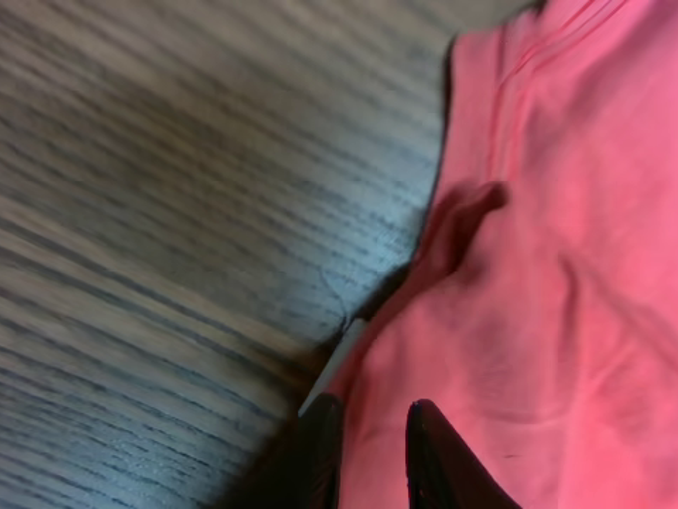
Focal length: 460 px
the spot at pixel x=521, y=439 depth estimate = 5 inches
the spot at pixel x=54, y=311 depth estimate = 5 inches
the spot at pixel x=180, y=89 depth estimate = 5 inches
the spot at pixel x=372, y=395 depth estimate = 5 inches
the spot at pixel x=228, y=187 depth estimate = 5 inches
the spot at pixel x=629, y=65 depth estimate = 5 inches
